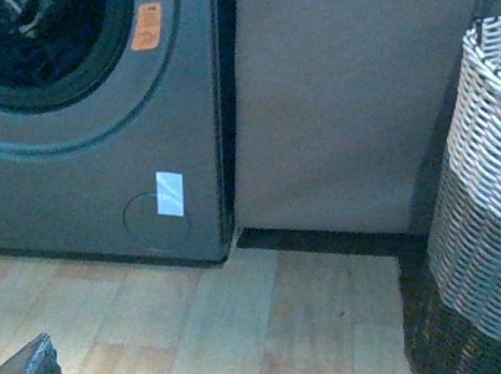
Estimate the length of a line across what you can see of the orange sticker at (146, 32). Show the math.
Physical size ≈ 6.0 cm
Endpoints: (146, 3), (146, 49)
Size in the image = 49 - 3 = 46 px
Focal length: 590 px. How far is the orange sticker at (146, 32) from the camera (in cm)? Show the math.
Distance = focal length · physical size / size in the image = 590 · 6.0 / 46 = 77.0 cm
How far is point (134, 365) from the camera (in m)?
0.819
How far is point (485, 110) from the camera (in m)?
0.576
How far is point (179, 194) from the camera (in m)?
0.937
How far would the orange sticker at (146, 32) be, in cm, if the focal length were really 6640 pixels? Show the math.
Distance = focal length · physical size / size in the image = 6640 · 6.0 / 46 = 866.1 cm
